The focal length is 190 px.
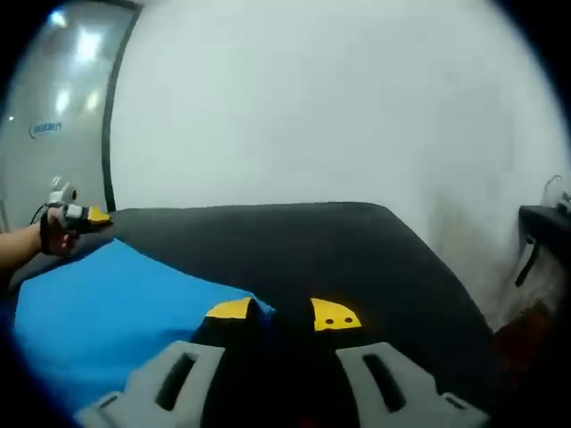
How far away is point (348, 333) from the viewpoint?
0.070 m

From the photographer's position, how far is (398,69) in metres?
0.328

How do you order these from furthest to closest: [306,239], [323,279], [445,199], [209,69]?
[209,69]
[445,199]
[306,239]
[323,279]

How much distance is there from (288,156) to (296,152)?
25 millimetres

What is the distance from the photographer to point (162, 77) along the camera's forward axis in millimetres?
494

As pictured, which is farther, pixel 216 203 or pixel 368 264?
pixel 216 203

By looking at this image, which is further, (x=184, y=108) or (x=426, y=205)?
(x=184, y=108)

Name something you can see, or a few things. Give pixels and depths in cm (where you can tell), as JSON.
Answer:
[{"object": "blue cloth", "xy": [107, 312]}, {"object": "black shelf", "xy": [544, 221]}, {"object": "glass door", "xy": [53, 116]}, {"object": "black table", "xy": [357, 250], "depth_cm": 21.0}]

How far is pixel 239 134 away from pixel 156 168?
397mm

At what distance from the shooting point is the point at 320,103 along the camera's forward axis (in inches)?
16.65

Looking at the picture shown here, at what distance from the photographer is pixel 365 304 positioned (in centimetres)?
12.0

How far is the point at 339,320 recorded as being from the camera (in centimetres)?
8.1

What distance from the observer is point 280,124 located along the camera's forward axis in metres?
0.464

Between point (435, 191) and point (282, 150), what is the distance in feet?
1.474

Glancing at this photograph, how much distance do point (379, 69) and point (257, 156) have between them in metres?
0.432

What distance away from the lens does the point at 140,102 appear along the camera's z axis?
1.798 feet

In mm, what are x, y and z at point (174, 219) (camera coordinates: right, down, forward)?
(-286, 18, 430)

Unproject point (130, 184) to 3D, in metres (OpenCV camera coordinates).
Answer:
(-0.739, -0.138, 0.674)
